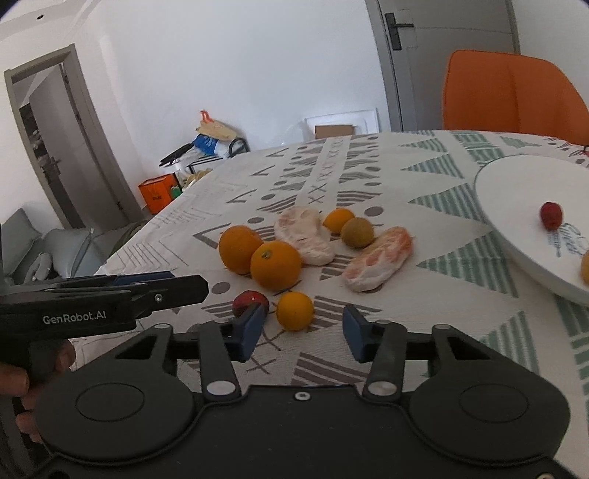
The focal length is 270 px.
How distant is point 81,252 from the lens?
1.152 meters

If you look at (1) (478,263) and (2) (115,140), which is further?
(2) (115,140)

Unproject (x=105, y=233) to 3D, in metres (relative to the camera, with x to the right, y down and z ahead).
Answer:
(-2.216, -0.113, 2.520)

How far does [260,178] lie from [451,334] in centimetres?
36.9

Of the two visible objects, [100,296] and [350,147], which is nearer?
[100,296]

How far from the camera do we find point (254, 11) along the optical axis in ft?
4.011

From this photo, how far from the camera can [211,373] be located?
62mm

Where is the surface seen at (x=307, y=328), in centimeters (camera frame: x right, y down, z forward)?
(0.3, 5.6, 17.5)

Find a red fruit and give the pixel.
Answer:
[247,300]

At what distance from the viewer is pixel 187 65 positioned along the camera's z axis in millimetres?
1553

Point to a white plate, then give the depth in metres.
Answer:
(516, 191), 0.199 metres

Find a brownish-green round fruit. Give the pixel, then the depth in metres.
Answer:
[356,232], 0.216 metres

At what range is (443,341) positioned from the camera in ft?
0.248

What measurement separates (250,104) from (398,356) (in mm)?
1903

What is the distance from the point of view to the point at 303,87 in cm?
150.0

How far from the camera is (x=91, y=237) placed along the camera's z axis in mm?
1241

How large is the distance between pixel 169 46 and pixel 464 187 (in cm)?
219.2

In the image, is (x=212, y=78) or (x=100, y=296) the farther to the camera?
(x=212, y=78)

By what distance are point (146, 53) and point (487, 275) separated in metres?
2.458

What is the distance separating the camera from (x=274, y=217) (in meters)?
0.295
